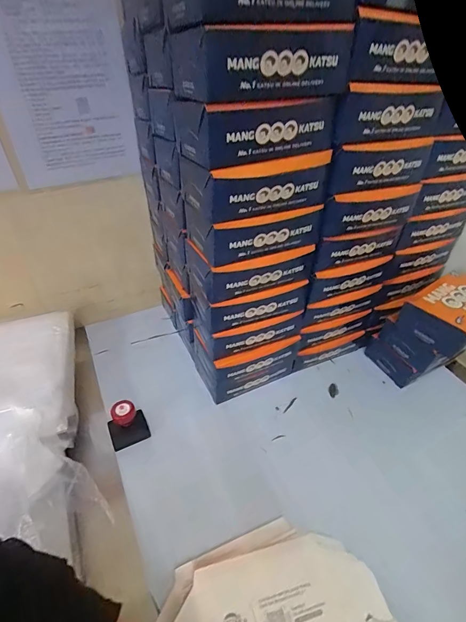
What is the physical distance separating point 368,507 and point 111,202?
2.547 ft

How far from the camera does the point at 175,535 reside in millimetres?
579

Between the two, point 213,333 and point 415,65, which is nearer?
point 415,65

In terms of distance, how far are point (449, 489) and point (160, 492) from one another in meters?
0.509

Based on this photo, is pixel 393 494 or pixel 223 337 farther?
pixel 393 494

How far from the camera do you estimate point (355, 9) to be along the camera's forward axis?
37.9cm

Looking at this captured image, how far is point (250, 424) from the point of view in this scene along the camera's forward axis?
2.163ft

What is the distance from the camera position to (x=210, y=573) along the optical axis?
0.449 meters

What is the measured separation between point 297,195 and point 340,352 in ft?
1.374

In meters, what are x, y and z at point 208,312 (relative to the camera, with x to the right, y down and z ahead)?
(-0.038, 0.003, 0.556)

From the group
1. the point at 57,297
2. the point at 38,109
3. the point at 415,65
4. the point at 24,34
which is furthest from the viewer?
the point at 57,297

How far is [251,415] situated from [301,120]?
497mm

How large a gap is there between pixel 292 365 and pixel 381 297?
22.4 centimetres

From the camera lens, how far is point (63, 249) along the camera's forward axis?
75.7cm

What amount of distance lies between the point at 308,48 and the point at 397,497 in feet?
2.325

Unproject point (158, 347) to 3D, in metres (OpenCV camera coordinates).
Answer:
(-0.174, 0.085, 0.823)

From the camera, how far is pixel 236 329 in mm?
584

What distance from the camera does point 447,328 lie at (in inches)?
23.80

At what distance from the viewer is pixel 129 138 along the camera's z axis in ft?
2.275

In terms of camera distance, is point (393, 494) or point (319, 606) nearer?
point (319, 606)

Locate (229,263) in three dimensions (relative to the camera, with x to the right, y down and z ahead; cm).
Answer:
(-0.6, -6.6, 49.7)

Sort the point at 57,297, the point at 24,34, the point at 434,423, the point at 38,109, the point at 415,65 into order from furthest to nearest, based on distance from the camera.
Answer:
the point at 57,297, the point at 434,423, the point at 38,109, the point at 24,34, the point at 415,65

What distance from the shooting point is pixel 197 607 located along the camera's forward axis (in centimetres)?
42.3
